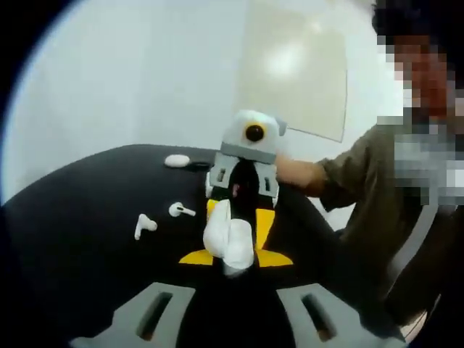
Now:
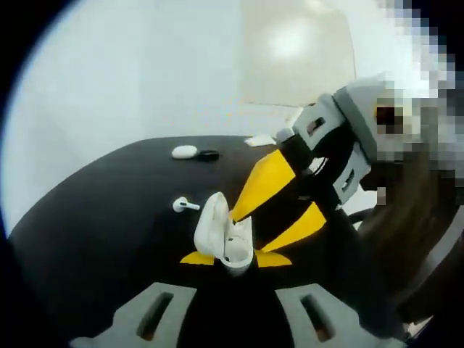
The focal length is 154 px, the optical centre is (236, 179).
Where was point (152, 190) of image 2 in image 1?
[146, 193]
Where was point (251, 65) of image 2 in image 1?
[247, 83]
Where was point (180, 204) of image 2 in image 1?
[177, 209]
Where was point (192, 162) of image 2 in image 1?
[184, 171]
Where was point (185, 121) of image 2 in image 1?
[176, 131]
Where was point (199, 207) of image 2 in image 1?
[194, 213]
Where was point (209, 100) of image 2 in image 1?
[202, 113]
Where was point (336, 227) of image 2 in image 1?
[323, 236]
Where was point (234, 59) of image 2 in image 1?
[231, 75]
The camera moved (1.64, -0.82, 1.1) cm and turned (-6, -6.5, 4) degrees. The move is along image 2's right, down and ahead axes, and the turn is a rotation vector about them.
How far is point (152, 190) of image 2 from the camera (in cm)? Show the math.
Same point in image 1: (146, 193)
Lens distortion: too large to triangulate
Depth by eye ≈ 20.8 cm
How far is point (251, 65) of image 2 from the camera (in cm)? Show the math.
Same point in image 1: (247, 83)
Lens distortion: too large to triangulate
Depth by eye ≈ 51.3 cm
